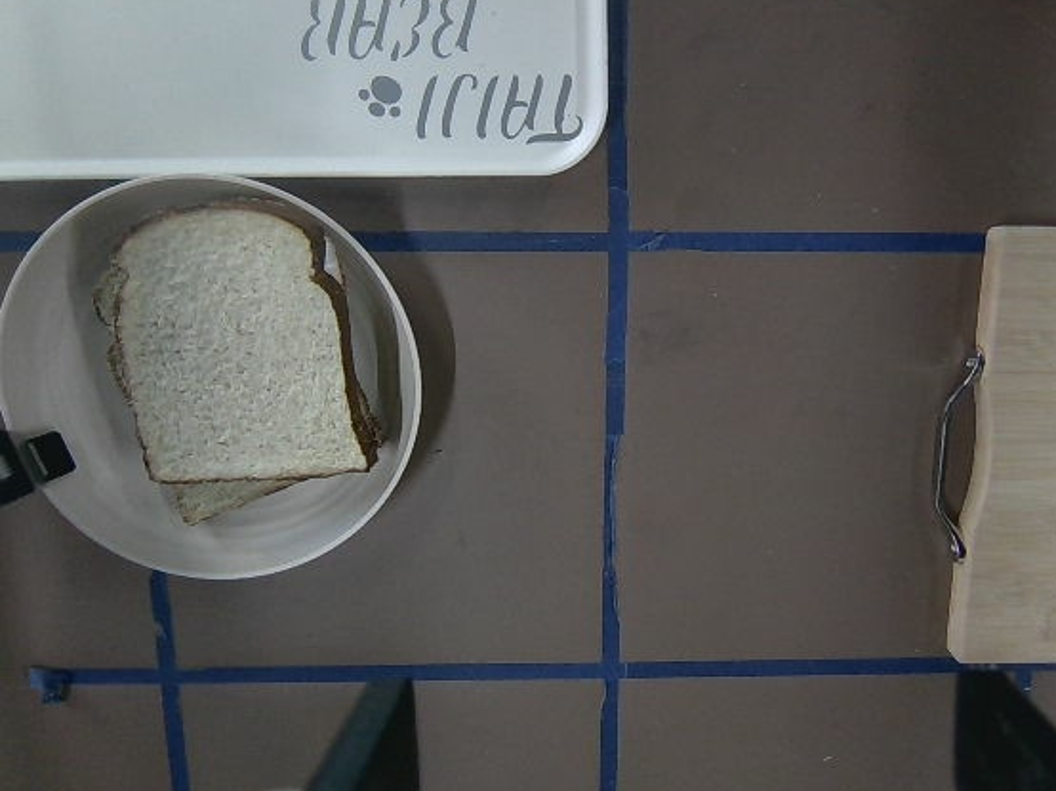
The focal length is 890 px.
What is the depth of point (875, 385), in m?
0.47
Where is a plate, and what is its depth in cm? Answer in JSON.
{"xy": [58, 387], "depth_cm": 44.8}
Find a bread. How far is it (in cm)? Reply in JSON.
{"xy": [222, 307], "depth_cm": 41.7}
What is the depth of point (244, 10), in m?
0.42
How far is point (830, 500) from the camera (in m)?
0.48
